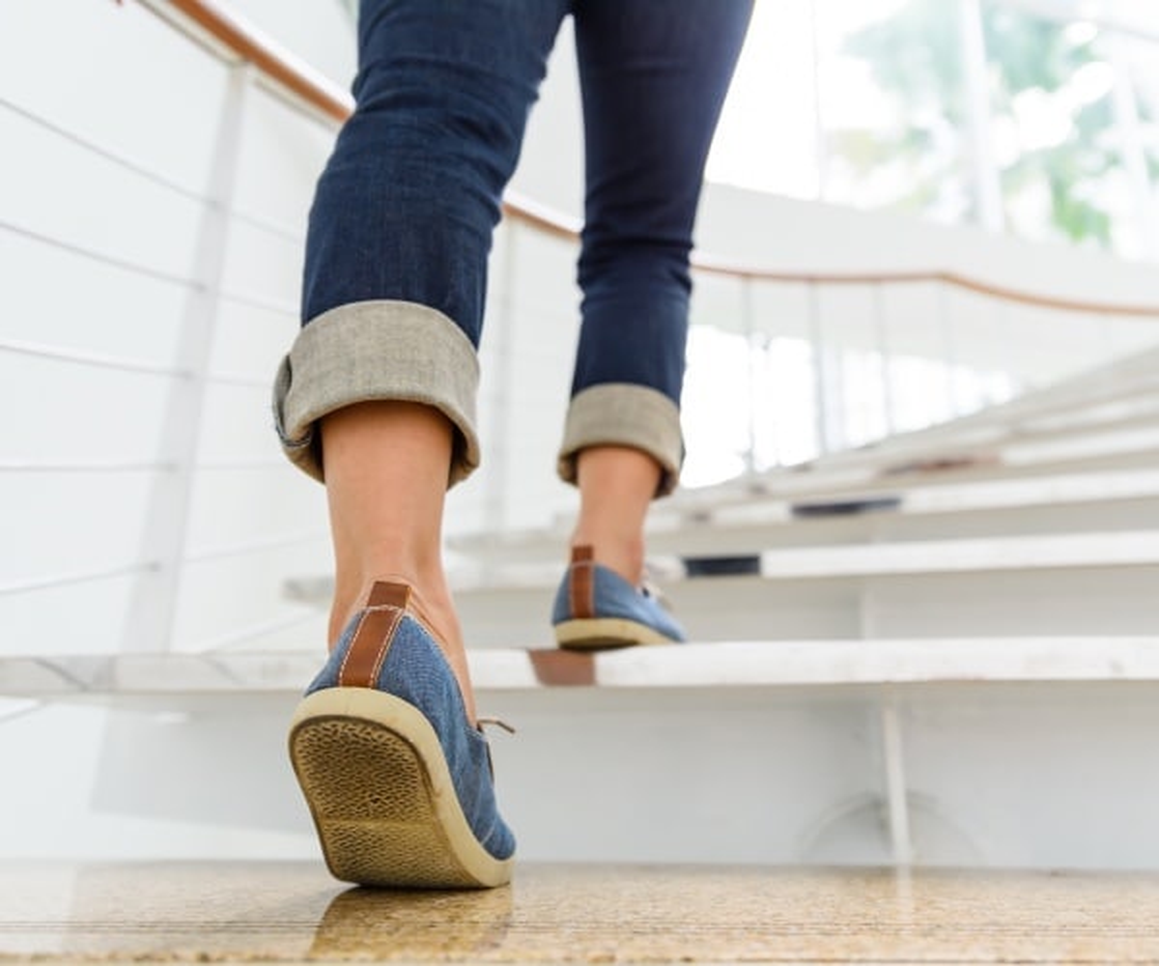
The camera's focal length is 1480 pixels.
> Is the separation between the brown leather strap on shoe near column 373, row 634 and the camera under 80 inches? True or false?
true
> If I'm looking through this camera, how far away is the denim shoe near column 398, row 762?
around 36 inches
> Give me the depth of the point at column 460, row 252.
around 41 inches
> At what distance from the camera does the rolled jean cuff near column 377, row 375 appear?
around 39 inches
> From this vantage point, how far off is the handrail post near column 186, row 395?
around 75 inches
